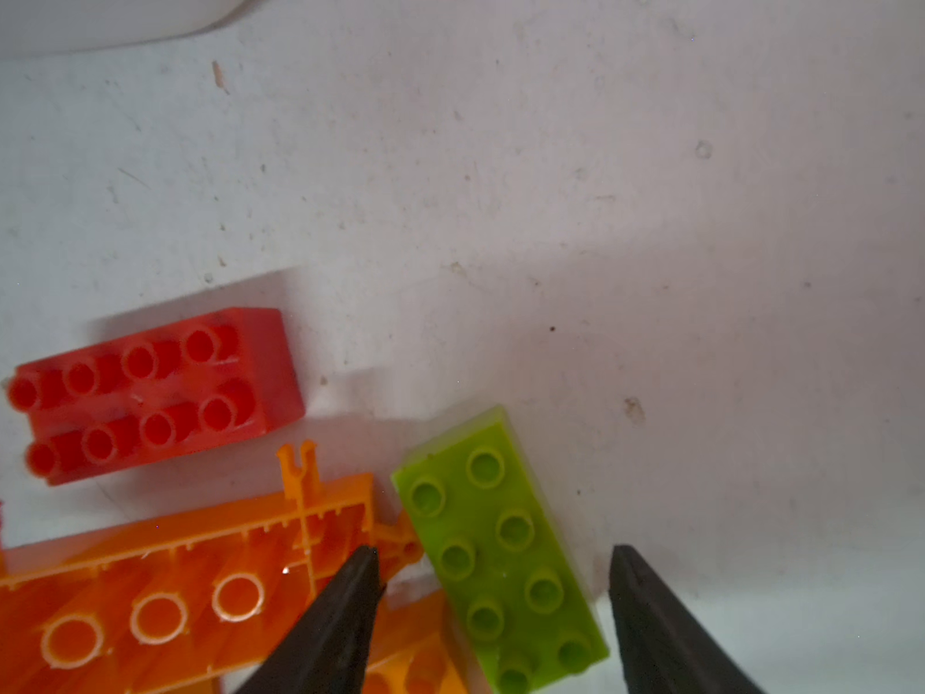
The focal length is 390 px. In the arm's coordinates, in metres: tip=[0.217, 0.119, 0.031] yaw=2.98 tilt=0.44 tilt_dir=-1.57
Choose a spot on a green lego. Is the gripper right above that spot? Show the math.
Green lego: pixel (502, 542)
Going straight down, the gripper lands at: (487, 559)
Gap right in the picture ≈ 0.003 m
Gap up in the picture ≈ 0.005 m
Picture right, in the arm's axes = (cos(yaw), sin(yaw)) = (cos(2.98), sin(2.98)) = (-0.987, 0.161)
Picture up, in the arm's axes = (-sin(yaw), cos(yaw)) = (-0.161, -0.987)
Move = gap right · picture right + gap up · picture up = 0.003 · (-0.987, 0.161) + 0.005 · (-0.161, -0.987) = (-0.004, -0.004) m
Goal = tip + move = (0.217, 0.119) + (-0.004, -0.004) = (0.213, 0.115) m
Length of the move = √((-0.004)² + (-0.004)²) = 0.006 m
Lined up (within 0.02 m)? 0.006 < 0.02, so yes
